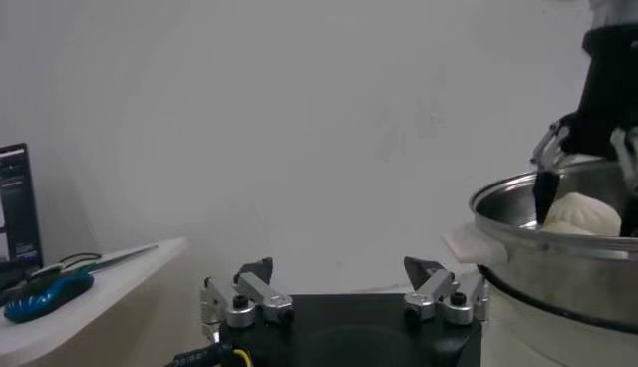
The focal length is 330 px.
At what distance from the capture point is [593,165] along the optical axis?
445mm

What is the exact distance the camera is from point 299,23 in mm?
641

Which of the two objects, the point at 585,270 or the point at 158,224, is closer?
the point at 585,270

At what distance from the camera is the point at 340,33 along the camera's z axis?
63.6cm

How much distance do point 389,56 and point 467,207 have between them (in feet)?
1.106

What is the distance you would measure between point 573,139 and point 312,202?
454 millimetres

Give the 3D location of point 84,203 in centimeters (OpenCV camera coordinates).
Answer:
(-53.2, 3.4, 73.9)

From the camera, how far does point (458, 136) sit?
2.103ft

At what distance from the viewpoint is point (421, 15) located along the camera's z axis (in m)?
0.618

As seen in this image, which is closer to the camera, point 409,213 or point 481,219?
point 481,219

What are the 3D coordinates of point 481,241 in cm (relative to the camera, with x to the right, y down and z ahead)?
(16.7, 5.4, 33.5)

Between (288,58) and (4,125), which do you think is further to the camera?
(4,125)

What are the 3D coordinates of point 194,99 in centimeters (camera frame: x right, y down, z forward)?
(-25.8, -18.6, 68.1)

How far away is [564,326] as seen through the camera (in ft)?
0.897

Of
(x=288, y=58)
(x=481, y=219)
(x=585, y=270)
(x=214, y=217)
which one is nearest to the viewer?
(x=585, y=270)

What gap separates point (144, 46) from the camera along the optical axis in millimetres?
677

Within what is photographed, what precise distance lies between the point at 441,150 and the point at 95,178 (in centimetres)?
74.6

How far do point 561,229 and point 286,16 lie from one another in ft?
1.906

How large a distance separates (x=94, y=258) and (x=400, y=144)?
2.134 feet

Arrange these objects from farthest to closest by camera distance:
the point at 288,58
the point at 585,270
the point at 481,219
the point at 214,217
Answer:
the point at 214,217, the point at 288,58, the point at 481,219, the point at 585,270

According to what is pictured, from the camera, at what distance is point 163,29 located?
0.669m

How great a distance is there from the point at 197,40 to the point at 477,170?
2.028ft

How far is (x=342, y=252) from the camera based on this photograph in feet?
2.296
